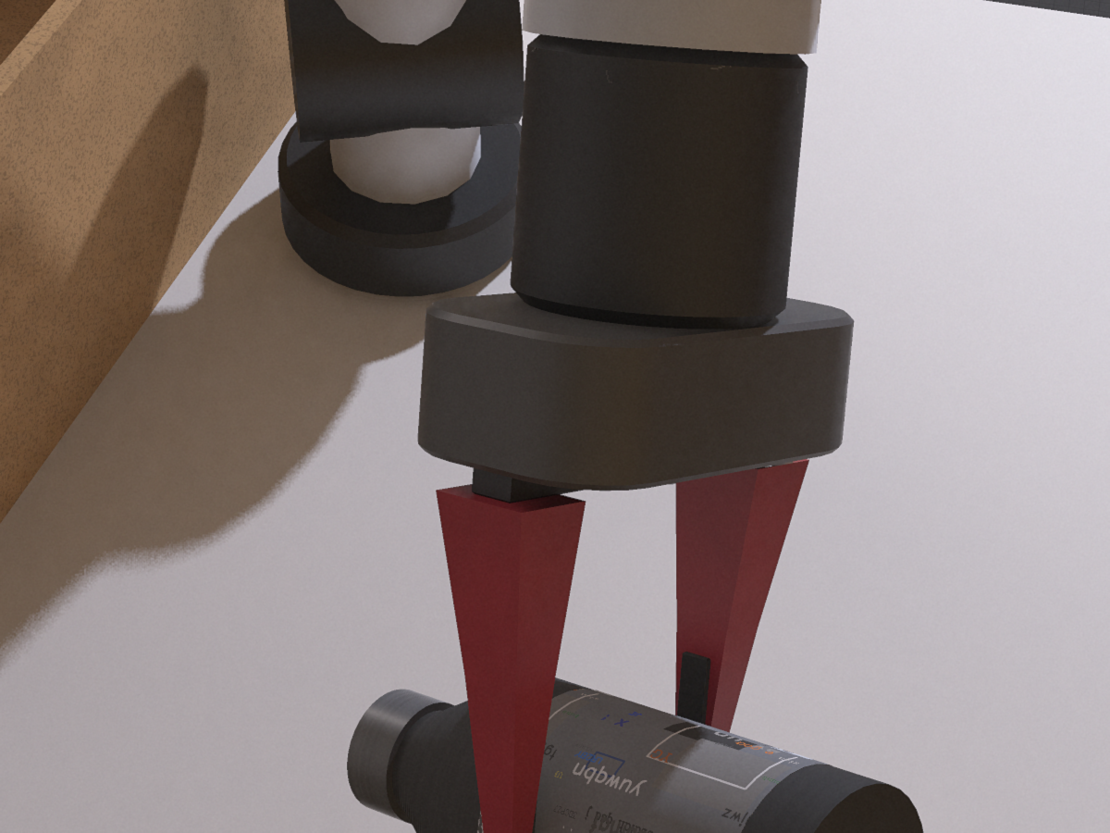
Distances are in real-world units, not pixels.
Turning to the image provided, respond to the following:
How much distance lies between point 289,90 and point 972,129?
0.302 m

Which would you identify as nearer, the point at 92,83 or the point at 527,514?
the point at 527,514

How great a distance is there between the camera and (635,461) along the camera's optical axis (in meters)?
0.497

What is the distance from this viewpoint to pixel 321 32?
942 mm

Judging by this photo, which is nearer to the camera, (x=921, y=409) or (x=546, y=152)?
(x=546, y=152)

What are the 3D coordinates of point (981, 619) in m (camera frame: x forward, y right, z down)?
(0.915, 0.157, 0.075)

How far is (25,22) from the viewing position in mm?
1138

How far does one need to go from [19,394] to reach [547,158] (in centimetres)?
45.8

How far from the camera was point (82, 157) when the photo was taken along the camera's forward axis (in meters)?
0.918

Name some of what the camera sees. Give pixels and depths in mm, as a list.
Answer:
- bottle [612,774]: 531 mm

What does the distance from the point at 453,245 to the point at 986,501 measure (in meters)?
0.236

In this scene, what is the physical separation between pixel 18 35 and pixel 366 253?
0.778 ft

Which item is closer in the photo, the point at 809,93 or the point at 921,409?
the point at 921,409

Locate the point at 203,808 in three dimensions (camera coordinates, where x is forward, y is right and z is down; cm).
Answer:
(85.5, -12.1, 13.5)

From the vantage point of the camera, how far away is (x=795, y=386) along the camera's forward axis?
1.751 feet

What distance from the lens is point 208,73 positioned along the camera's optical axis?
1.004m

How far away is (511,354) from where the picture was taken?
0.498 m

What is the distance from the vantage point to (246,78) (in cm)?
104.1
